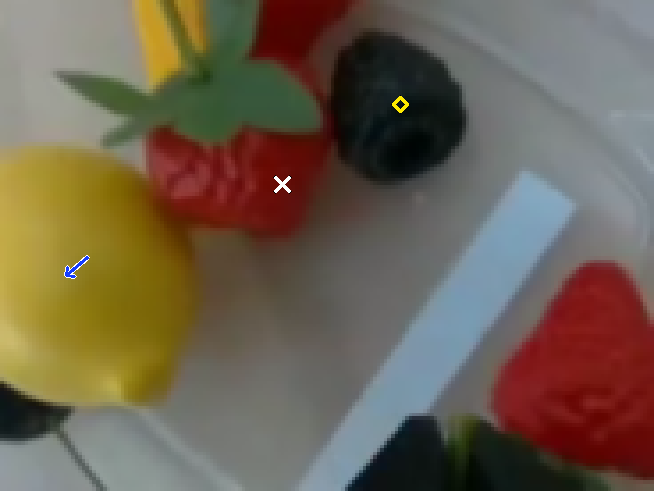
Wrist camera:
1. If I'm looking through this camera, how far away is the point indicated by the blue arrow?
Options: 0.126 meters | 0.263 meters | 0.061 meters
0.126 meters
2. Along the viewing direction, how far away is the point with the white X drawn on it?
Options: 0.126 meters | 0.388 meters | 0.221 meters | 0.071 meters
0.126 meters
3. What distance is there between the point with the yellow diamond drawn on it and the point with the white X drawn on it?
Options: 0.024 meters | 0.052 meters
0.024 meters
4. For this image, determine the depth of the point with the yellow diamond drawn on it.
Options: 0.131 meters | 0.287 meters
0.131 meters
